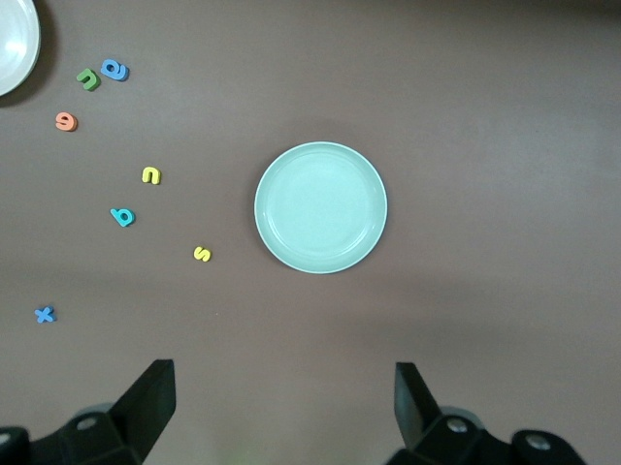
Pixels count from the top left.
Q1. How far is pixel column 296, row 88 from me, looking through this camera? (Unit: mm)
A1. It's about 555 millimetres away.

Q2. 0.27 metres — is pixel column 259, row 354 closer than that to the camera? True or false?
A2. False

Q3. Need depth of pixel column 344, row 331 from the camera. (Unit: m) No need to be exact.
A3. It's roughly 0.62 metres from the lens.

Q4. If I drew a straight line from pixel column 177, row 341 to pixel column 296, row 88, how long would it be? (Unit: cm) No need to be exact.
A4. ~44 centimetres

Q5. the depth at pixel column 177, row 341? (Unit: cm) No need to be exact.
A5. 62 centimetres.

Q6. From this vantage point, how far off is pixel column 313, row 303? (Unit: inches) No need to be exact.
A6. It's 24 inches away.

